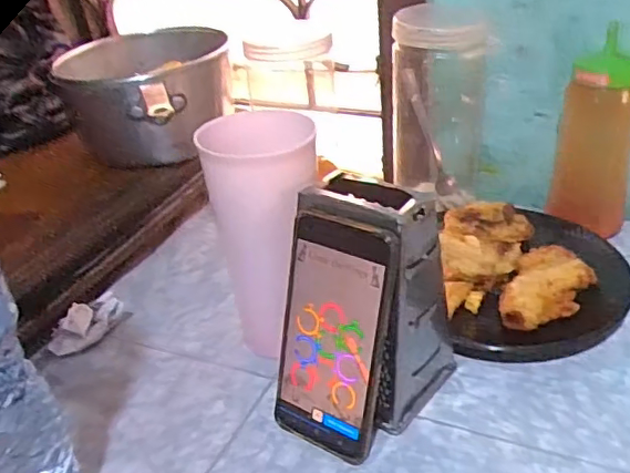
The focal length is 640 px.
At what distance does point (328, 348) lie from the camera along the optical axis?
43.6 cm

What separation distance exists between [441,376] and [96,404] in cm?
28.1

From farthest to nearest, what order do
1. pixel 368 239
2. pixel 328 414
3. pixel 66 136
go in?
1. pixel 66 136
2. pixel 328 414
3. pixel 368 239

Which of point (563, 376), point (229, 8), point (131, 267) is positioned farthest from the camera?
point (229, 8)

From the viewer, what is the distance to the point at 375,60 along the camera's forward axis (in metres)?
0.769

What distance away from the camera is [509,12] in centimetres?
62.8

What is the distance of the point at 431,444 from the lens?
1.470ft

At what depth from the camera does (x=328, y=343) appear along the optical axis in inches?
17.12

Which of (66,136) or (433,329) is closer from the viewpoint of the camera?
(433,329)

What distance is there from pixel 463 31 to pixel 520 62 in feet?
0.264

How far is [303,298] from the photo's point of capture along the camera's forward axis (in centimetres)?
44.2

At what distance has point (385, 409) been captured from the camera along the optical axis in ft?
1.507

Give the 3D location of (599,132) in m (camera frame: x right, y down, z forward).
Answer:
(0.272, -0.100, 0.606)

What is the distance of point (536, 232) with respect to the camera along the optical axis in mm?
629

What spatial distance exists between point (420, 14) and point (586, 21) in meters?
0.158

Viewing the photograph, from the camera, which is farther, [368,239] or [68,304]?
[68,304]

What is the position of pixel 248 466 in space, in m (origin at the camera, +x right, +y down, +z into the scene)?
(-0.047, 0.164, 0.450)

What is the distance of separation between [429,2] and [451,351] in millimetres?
357

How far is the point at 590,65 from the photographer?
56.9 centimetres

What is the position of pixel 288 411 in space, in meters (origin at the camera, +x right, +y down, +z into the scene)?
(-0.020, 0.130, 0.469)

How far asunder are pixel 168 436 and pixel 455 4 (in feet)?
1.596

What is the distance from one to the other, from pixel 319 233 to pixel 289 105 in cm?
38.5

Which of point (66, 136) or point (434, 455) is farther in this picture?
point (66, 136)
